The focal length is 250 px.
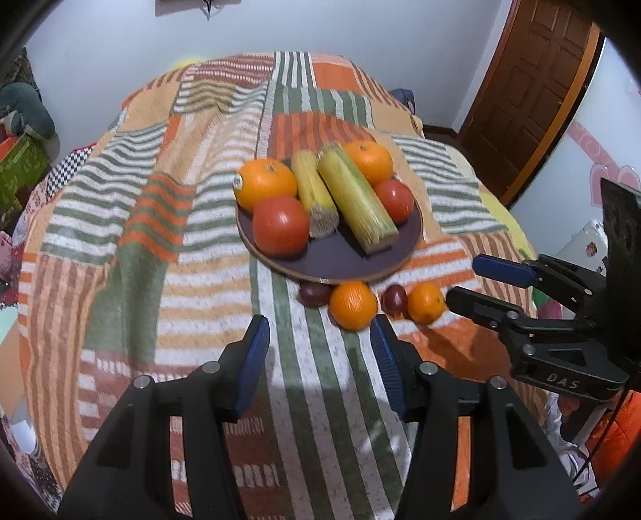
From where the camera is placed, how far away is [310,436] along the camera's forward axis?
13.1 centimetres

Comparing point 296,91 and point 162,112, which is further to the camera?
point 296,91

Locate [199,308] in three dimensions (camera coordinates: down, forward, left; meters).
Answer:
(0.041, 0.182, 0.100)

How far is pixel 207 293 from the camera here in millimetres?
191

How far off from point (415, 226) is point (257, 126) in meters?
0.28

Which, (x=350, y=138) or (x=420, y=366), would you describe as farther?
(x=350, y=138)

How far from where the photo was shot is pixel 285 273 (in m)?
0.20

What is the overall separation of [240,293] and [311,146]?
240 millimetres

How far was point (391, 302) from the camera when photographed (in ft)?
0.63

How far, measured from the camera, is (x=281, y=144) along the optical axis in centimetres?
31.7

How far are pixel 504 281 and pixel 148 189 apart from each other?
354 millimetres

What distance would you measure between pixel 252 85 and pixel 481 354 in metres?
0.58

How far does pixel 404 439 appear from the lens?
0.419 ft

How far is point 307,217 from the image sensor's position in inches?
7.94

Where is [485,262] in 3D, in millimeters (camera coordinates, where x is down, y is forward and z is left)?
(3, 162, -128)

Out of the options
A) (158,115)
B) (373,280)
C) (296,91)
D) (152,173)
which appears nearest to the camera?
(373,280)

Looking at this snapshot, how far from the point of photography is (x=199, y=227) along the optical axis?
9.12 inches
